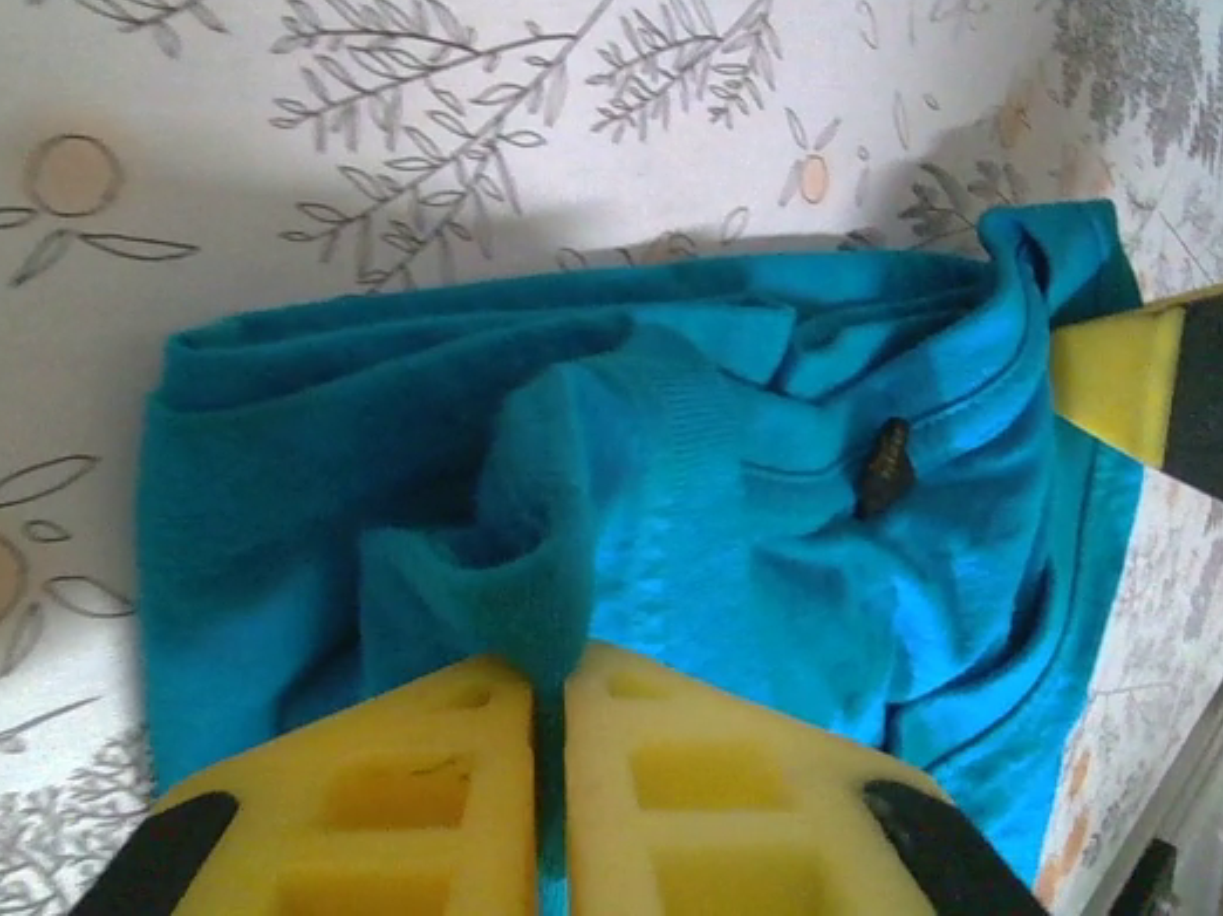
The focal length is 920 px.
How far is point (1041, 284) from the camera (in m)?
0.192
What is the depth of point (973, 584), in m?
0.177
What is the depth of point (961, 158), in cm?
21.5
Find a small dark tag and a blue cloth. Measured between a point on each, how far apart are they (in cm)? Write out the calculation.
Small dark tag: pixel (886, 481), depth ≈ 17.0 cm
Blue cloth: pixel (397, 483), depth ≈ 11.0 cm
Gap across the image ≈ 8.3 cm
Depth gap = 17.0 − 11.0 = 6.0 cm
Total distance = √(gap across the image² + depth gap²) = √(8.3² + 6.0²) = 10.2 cm
